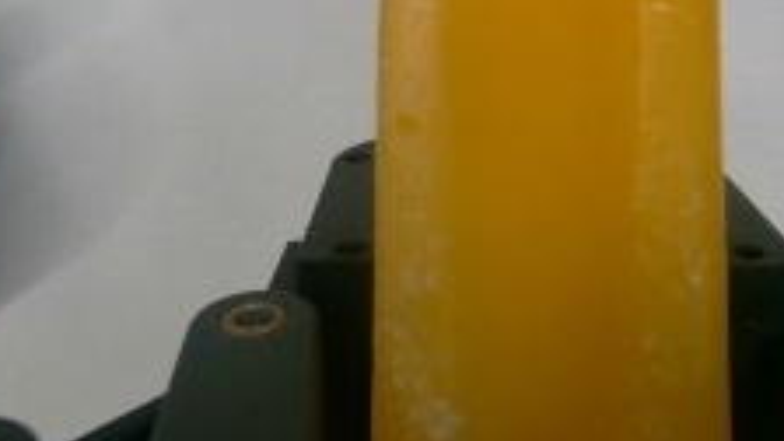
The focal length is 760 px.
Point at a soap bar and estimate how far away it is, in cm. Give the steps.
Location: (547, 386)
Opposite edges: (379, 220), (722, 220)
Span in pixels = 722 − 379 = 343 px
Actual span ≈ 3.3 cm
Depth = focal length × actual span ÷ span in pixels = 760 × 3.3 ÷ 343 = 7.3 cm
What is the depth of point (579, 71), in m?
0.071
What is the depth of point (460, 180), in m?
0.071
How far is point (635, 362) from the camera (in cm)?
7.0
